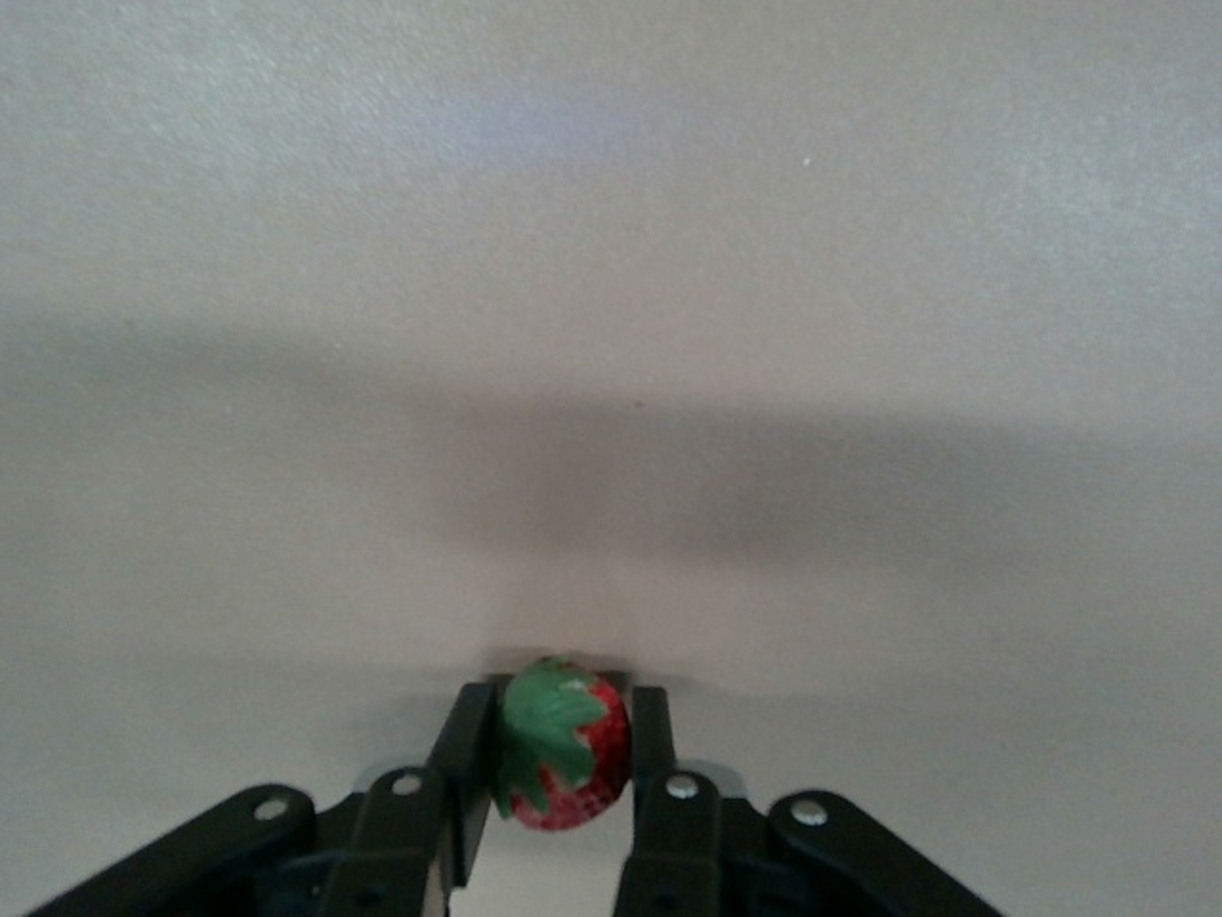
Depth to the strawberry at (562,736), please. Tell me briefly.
The strawberry at (562,736) sits 13.6 centimetres from the camera.
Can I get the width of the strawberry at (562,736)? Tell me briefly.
A gripper closing on the strawberry at (562,736) needs an opening of about 2.5 centimetres.
